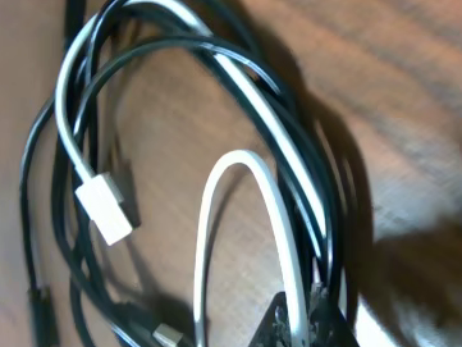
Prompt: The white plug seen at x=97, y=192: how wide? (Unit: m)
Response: Probably around 0.014 metres.

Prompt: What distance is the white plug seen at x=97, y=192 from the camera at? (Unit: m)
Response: Roughly 0.161 metres.

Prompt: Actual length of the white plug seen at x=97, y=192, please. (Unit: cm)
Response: Around 2.5 centimetres, longest side.

